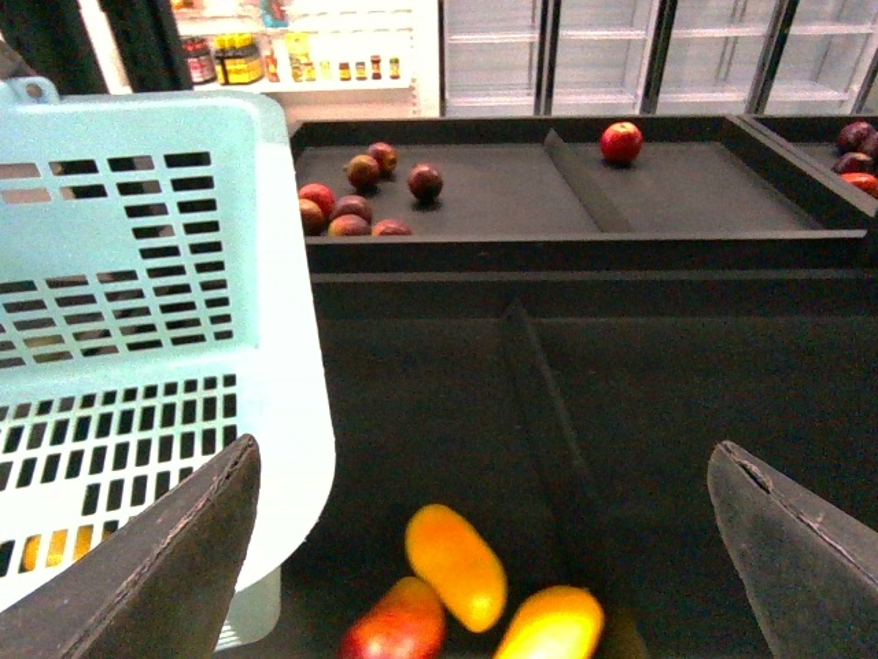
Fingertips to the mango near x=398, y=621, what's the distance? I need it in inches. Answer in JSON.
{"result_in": 14.8}
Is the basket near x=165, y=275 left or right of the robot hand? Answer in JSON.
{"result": "left"}
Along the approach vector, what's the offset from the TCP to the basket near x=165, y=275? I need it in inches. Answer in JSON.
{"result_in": 10.4}
